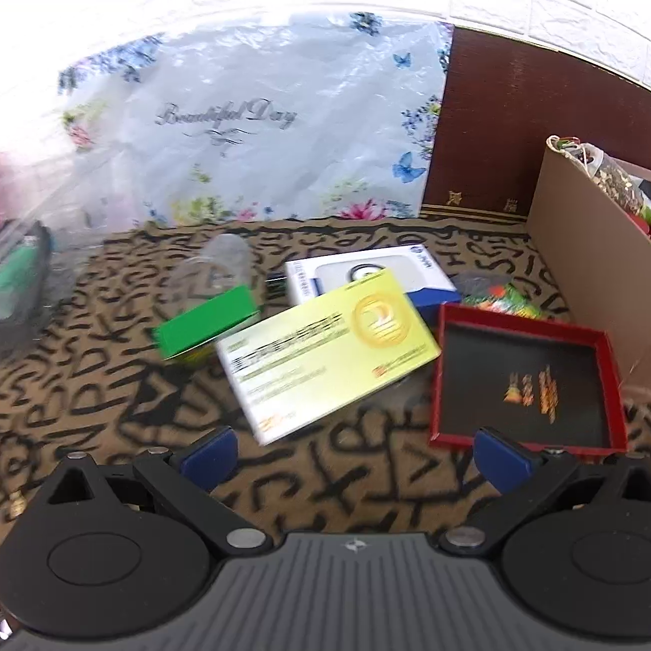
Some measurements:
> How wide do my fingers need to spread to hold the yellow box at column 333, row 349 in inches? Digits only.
2.5
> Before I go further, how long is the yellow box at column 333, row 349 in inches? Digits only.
4.7
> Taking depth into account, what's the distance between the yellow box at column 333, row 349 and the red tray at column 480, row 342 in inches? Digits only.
4.2
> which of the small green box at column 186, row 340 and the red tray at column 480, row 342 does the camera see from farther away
red tray
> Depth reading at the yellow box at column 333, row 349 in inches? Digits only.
8.4
